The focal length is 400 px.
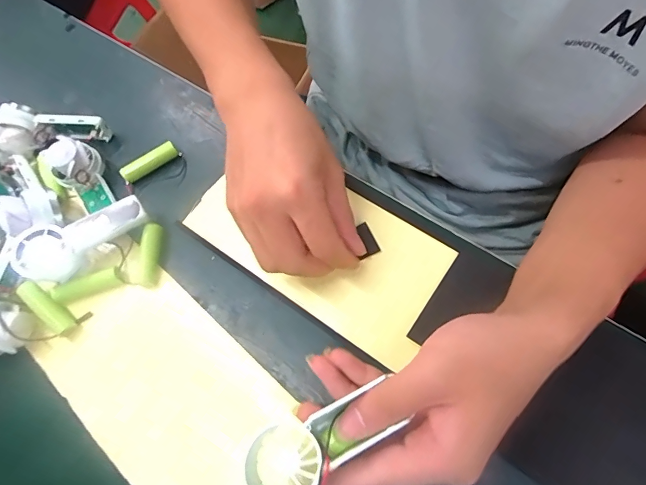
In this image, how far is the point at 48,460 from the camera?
27.9cm

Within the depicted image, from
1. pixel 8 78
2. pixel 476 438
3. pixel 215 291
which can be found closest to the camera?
pixel 476 438

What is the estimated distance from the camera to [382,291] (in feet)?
0.99

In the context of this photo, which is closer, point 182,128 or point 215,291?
point 215,291

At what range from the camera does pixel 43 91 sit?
41.5 cm

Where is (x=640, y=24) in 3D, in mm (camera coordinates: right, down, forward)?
(162, -111, 196)

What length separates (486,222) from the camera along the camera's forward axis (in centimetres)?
41.4

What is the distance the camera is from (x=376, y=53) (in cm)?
26.8

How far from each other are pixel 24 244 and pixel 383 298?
0.27m

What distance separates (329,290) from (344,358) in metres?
0.07

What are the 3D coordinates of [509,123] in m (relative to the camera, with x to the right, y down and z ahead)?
(0.142, -0.090, 0.297)

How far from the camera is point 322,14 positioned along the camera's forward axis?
273 millimetres

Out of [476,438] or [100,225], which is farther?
[100,225]

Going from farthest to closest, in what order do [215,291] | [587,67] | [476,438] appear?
[215,291] → [587,67] → [476,438]

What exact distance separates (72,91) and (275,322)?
1.072 feet

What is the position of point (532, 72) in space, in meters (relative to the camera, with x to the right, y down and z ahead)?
(0.133, -0.107, 0.246)

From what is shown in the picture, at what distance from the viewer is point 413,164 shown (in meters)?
0.35

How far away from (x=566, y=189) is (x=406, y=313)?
0.17 meters

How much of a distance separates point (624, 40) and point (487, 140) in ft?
0.41

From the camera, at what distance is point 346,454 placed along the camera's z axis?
0.21 metres

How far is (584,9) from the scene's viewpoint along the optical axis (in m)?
0.20

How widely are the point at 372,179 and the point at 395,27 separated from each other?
197 mm
